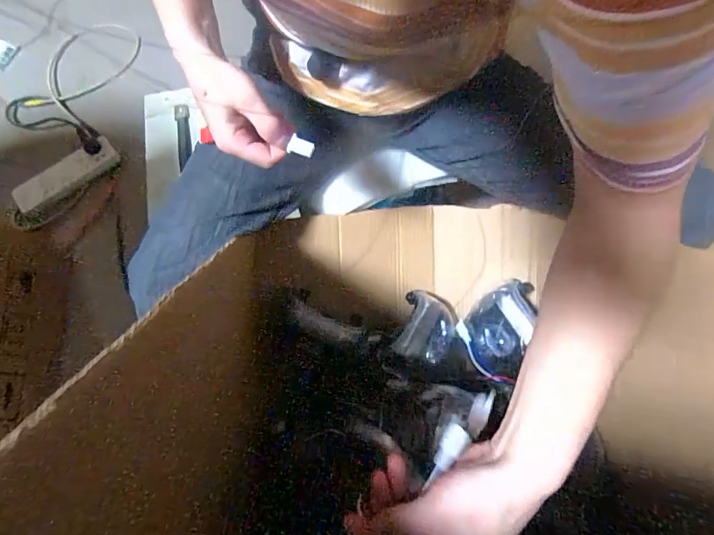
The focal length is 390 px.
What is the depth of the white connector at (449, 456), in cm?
26.1
